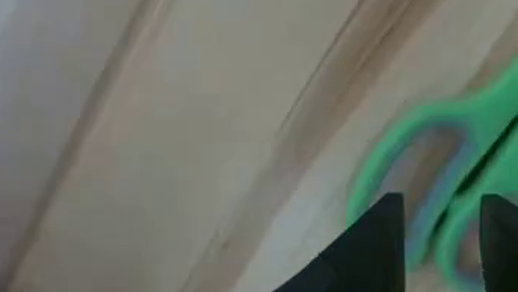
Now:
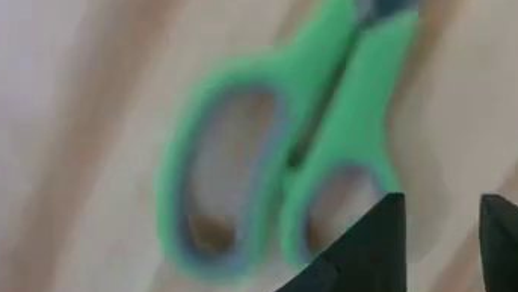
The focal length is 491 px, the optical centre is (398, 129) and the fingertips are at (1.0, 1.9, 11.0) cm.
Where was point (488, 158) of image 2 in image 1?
out of view
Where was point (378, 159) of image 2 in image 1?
out of view
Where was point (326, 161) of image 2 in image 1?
[489, 191]
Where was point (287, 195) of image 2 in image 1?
[453, 217]
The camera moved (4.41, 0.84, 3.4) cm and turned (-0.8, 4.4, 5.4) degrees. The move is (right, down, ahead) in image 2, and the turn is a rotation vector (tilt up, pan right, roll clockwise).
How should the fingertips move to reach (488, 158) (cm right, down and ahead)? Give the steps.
Same point in image 1: out of view, so can't triangulate
Depth by eye ≈ 16.4 cm
Right of the camera = (x − centre x) × depth ÷ focal length = (488 − 398) × 16.4 ÷ 491 = 3.0 cm
Down from the camera = (y − centre y) × depth ÷ focal length = (158 − 129) × 16.4 ÷ 491 = 1.0 cm
From the fingertips = (right, down, depth) − fingertips = (3.0, 1.0, 16.4) − (1.0, 1.9, 11.0) = (2.0, -0.9, 5.4) cm
Is that point where the fingertips would close? no
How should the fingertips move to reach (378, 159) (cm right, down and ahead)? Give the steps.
Same point in image 1: out of view, so can't triangulate
Depth by eye ≈ 14.8 cm
Right of the camera = (x − centre x) × depth ÷ focal length = (378 − 398) × 14.8 ÷ 491 = -0.6 cm
Down from the camera = (y − centre y) × depth ÷ focal length = (159 − 129) × 14.8 ÷ 491 = 0.9 cm
From the fingertips = (right, down, depth) − fingertips = (-0.6, 0.9, 14.8) − (1.0, 1.9, 11.0) = (-1.6, -1.0, 3.8) cm
Is that point where the fingertips would close? no
